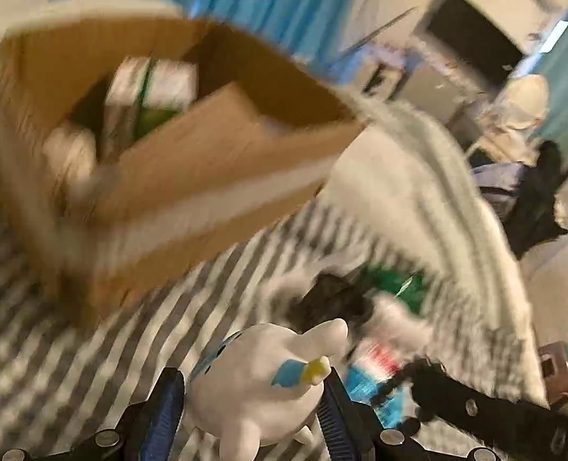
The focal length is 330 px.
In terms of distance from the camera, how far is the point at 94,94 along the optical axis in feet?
0.926

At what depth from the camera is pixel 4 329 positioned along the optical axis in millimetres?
156

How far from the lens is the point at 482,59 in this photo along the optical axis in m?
1.816

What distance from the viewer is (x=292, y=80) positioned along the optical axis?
31.7 cm

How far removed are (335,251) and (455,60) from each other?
2315mm

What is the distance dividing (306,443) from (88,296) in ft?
0.602

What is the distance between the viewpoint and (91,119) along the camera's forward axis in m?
0.299

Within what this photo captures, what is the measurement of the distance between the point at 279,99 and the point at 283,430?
31.6 centimetres

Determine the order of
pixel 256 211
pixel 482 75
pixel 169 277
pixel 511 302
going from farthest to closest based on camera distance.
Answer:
pixel 482 75 > pixel 511 302 > pixel 256 211 > pixel 169 277

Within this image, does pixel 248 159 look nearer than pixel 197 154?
Yes

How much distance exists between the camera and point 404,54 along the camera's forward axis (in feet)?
6.128

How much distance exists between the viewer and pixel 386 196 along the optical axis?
492mm

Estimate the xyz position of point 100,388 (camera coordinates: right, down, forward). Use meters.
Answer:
(-0.116, 0.097, 0.168)

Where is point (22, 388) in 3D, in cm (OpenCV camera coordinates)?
(-16.0, 9.0, 13.7)

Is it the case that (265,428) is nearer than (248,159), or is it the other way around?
(265,428)

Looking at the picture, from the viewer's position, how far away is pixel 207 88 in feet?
1.236

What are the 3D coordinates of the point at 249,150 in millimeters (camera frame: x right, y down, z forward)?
(-17, -41, 165)

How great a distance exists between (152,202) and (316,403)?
0.102 m

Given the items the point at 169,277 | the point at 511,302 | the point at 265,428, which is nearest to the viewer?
the point at 265,428

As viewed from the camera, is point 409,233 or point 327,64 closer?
point 409,233

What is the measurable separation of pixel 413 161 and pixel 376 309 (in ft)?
1.412

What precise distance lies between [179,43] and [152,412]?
0.372 metres

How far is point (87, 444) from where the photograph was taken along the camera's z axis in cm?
5.8
